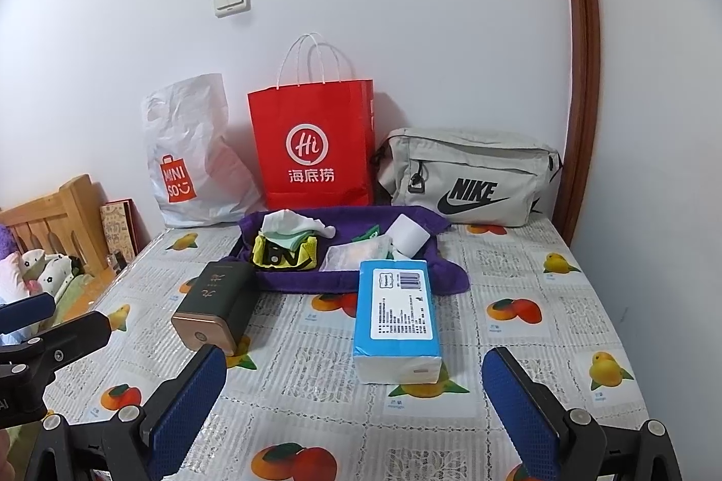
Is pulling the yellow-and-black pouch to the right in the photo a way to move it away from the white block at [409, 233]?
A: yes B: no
B
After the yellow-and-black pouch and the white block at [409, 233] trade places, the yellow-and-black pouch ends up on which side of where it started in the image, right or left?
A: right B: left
A
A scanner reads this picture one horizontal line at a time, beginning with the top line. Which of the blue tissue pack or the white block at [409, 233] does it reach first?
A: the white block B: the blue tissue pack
A
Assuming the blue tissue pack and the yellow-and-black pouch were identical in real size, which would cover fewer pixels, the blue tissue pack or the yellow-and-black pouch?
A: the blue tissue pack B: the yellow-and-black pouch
B
